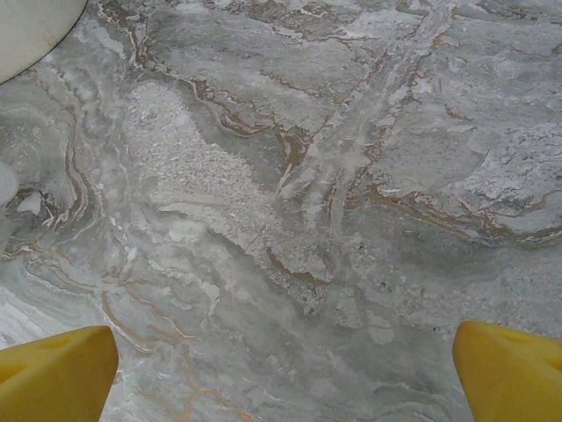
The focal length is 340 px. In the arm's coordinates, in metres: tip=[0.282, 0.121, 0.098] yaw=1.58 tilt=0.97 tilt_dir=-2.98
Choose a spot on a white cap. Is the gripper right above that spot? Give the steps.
White cap: at (9, 178)
Where the gripper would land: (323, 366)
Offset right in the picture: about -0.195 m
Offset up in the picture: about 0.118 m
Picture right, in the arm's axes = (cos(yaw), sin(yaw)) = (cos(1.58), sin(1.58)) = (-0.009, 1.000)
Picture up, in the arm's axes = (-sin(yaw), cos(yaw)) = (-1.000, -0.009)
Move = offset right * picture right + offset up * picture up = -0.195 * (-0.009, 1.000) + 0.118 * (-1.000, -0.009) = (-0.116, -0.196) m
New position = tip + move = (0.282, 0.121) + (-0.116, -0.196) = (0.166, -0.075) m
Distance to move = sqrt((-0.116)^2 + (-0.196)^2) = 0.228 m
Lined up (within 0.02 m)? 0.228 >= 0.02, so no
